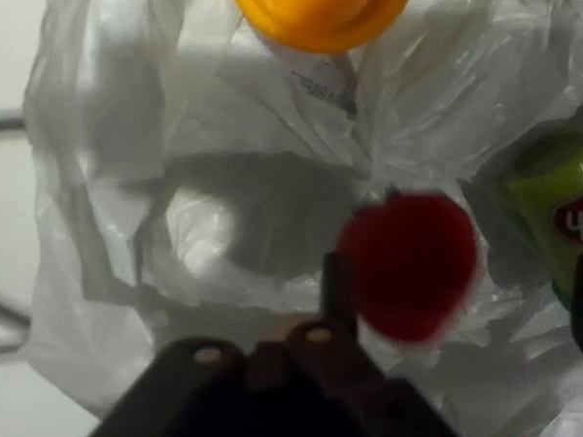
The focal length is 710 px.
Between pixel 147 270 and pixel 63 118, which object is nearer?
pixel 63 118

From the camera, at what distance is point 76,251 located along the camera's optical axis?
0.179 m

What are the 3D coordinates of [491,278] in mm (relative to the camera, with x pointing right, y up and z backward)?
(78, -23, -274)

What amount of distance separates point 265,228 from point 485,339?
98 millimetres

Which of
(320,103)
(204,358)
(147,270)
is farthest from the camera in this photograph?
(320,103)

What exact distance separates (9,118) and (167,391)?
0.535 feet

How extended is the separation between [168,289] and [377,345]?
84 millimetres

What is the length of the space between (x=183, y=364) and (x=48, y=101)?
0.097 metres

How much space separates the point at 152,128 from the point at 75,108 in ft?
0.067

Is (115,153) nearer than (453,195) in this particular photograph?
Yes

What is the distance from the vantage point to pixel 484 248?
0.270 meters

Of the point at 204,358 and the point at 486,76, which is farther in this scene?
the point at 486,76

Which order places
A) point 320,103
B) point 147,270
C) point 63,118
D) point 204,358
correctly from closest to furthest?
point 204,358 → point 63,118 → point 147,270 → point 320,103

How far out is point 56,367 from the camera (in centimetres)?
18.9

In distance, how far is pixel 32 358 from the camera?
191mm

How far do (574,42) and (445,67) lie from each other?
0.162ft

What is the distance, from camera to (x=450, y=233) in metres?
0.223

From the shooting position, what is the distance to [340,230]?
10.12 inches

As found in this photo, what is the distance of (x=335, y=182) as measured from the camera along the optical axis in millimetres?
253

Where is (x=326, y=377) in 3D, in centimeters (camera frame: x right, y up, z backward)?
(0.6, -2.4, -11.0)

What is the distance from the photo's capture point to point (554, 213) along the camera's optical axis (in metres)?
0.235

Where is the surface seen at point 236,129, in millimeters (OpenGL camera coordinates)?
(-18, 30, -243)

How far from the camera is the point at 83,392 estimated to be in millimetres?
192
